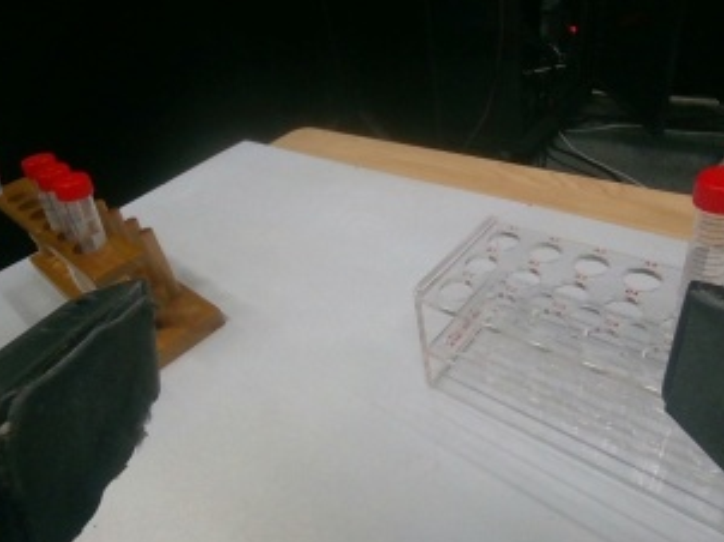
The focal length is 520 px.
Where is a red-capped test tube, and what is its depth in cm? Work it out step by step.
Position in the image: (73, 185)
Edges: (68, 172), (91, 251)
Size in pixels = sqrt((91 - 68)^2 + (251 - 172)^2) = 82 px
True size: about 5.0 cm
Depth = focal length * true size / size in pixels = 520 * 5.0 / 82 = 31.7 cm
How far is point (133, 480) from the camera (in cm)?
28.9
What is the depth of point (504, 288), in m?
0.26
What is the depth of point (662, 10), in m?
1.39
